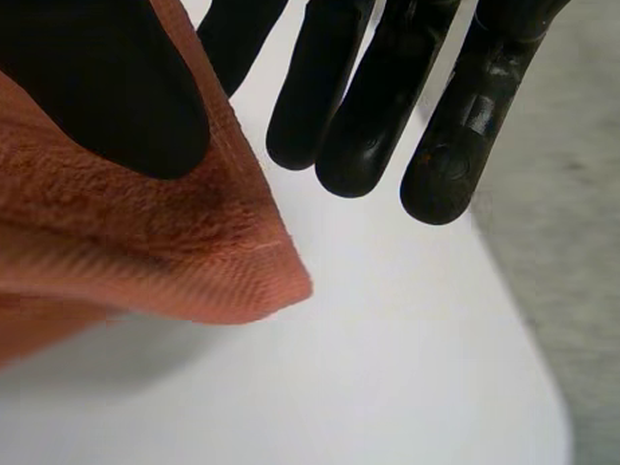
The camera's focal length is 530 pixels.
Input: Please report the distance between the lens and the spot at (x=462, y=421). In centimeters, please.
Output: Close to 41.1 cm.
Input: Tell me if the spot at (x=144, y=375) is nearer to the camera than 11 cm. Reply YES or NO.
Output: NO.
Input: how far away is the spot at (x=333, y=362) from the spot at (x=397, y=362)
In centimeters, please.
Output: I get 6.8 cm.
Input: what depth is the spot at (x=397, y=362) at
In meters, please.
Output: 0.372 m from the camera.
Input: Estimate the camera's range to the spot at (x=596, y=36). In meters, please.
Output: Maybe 0.473 m.
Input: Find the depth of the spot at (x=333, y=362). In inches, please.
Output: The spot at (x=333, y=362) sits about 12.7 in away.
